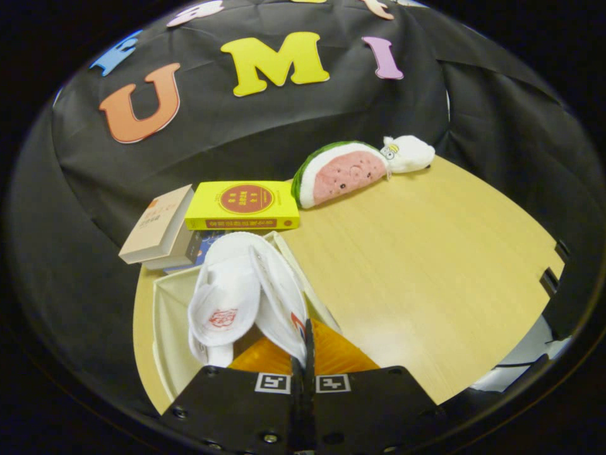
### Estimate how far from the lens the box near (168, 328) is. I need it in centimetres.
19.5

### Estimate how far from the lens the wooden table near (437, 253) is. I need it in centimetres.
34.9

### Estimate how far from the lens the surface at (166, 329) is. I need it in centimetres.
19.1

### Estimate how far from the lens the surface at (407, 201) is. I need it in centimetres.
49.9

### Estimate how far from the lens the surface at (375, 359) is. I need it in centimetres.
22.5

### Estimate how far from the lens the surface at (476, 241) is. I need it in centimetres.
33.4

